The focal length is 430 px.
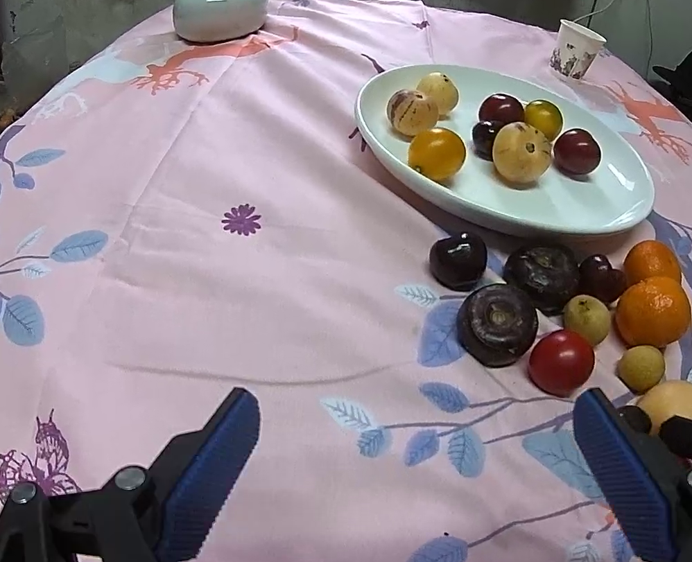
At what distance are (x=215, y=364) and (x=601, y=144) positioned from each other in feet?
1.240

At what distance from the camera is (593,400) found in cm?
9.3

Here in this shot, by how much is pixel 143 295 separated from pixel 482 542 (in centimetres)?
20.3

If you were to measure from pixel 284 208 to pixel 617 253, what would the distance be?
23.7 centimetres

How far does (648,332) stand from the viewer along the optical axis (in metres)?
0.188

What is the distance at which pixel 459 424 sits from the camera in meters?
0.178

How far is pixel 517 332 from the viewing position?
0.632 feet

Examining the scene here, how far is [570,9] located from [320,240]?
1.292 meters

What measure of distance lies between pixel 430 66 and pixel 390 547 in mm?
398

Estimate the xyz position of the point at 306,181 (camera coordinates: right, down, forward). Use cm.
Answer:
(-2.8, -6.8, 29.0)

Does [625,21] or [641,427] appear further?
[625,21]

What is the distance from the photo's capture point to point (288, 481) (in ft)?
0.516

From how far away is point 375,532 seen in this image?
143 mm

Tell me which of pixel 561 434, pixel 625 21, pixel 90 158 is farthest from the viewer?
pixel 625 21

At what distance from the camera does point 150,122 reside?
335 millimetres

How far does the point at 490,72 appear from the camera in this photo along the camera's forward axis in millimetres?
389

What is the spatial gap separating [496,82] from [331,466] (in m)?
0.393

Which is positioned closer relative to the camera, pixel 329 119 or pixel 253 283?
pixel 253 283

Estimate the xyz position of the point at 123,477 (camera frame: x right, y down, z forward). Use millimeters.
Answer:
(-49, 41, 75)

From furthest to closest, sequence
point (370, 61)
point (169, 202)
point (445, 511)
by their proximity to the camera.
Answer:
point (370, 61) > point (169, 202) > point (445, 511)

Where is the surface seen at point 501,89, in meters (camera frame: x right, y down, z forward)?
(0.155, -0.199, 0.388)

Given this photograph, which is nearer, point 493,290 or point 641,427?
point 641,427

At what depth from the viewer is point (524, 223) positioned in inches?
8.88
